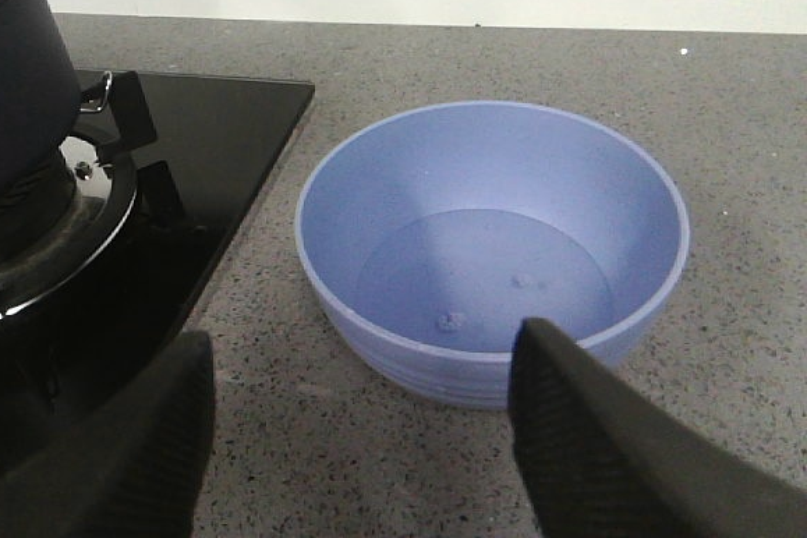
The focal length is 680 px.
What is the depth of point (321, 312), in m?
0.325
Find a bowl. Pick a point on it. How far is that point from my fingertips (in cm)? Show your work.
Where the fingertips would meet: at (370, 374), depth ≈ 11.7 cm
Bowl: at (455, 220), depth ≈ 33.8 cm
Forward = object depth - fingertip depth = 33.8 - 11.7 = 22.1 cm
Right of the fingertips ≈ 4.3 cm
Down from the fingertips ≈ -1.6 cm
Total distance = sqrt(forward^2 + right^2 + down^2) = sqrt(22.1^2 + 4.3^2 + (-1.6)^2) = 22.6 cm
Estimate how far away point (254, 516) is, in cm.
25.3
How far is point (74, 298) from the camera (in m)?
0.339
